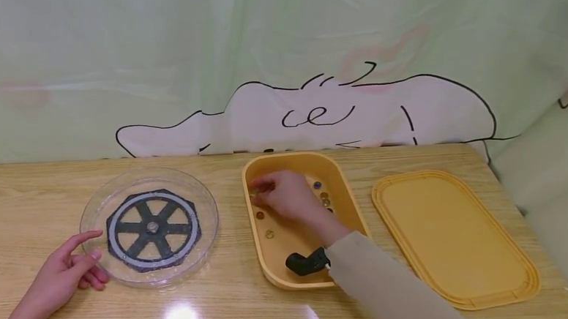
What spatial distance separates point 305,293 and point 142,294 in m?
0.245

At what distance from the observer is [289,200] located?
0.528 m

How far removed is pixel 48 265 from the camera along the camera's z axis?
435 millimetres

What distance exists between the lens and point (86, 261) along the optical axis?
1.486 feet

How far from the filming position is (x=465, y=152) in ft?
2.571

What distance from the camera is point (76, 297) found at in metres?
0.468

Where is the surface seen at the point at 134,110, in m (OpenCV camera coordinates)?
(-0.241, -0.090, 0.537)

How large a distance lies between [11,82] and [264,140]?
0.432 m

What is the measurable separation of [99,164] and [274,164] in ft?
1.136

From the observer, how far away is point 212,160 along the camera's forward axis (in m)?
0.680

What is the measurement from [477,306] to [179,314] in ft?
1.384

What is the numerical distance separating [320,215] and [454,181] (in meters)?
0.322

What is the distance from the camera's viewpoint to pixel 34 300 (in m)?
0.395

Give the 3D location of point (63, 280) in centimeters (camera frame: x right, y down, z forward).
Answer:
(-29.9, 18.8, 42.4)

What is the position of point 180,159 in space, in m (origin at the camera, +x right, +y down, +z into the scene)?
(-0.204, 0.000, 0.672)

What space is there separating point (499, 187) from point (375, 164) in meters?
0.206

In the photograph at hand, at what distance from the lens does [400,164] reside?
2.406 ft

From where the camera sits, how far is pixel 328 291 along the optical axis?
54.6 centimetres
